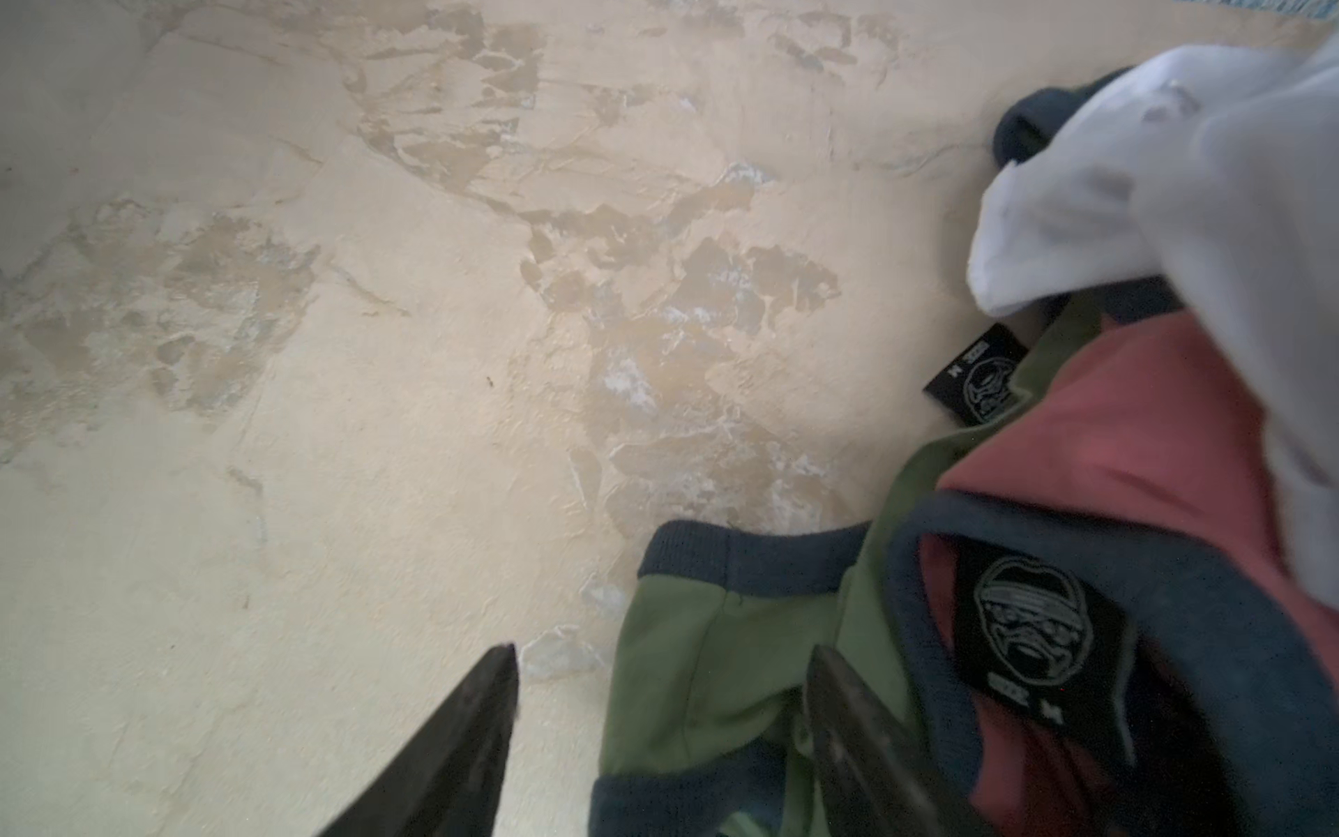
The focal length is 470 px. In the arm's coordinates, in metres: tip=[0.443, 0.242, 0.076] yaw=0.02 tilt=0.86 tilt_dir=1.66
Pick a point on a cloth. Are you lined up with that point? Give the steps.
Cloth: pixel (696, 653)
Spot straight below the gripper: (665, 668)
Offset right in the picture ≈ 0.008 m
Offset up in the picture ≈ 0.003 m
Picture right, in the arm's axes = (cos(yaw), sin(yaw)) = (cos(0.02), sin(0.02)) = (1.000, 0.020)
Picture up, in the arm's axes = (-sin(yaw), cos(yaw)) = (-0.020, 1.000)
Move = offset right × picture right + offset up × picture up = 0.008 × (1.000, 0.020) + 0.003 × (-0.020, 1.000) = (0.008, 0.003) m
Target = tip + move = (0.443, 0.242) + (0.008, 0.003) = (0.451, 0.245) m
Distance to move = √(0.008² + 0.003²) = 0.009 m
Lined up (within 0.02 m)? 0.009 < 0.02, so yes
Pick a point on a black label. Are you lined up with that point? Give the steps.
Black label: pixel (978, 378)
Spot straight below the gripper: (665, 668)
Offset right in the picture ≈ 0.110 m
Offset up in the picture ≈ 0.084 m
Picture right, in the arm's axes = (cos(yaw), sin(yaw)) = (cos(0.02), sin(0.02)) = (1.000, 0.020)
Picture up, in the arm's axes = (-sin(yaw), cos(yaw)) = (-0.020, 1.000)
Move = offset right × picture right + offset up × picture up = 0.110 × (1.000, 0.020) + 0.084 × (-0.020, 1.000) = (0.108, 0.086) m
Target = tip + move = (0.443, 0.242) + (0.108, 0.086) = (0.551, 0.328) m
Distance to move = √(0.108² + 0.086²) = 0.138 m
Lined up (within 0.02 m)? 0.138 ≥ 0.02, so no
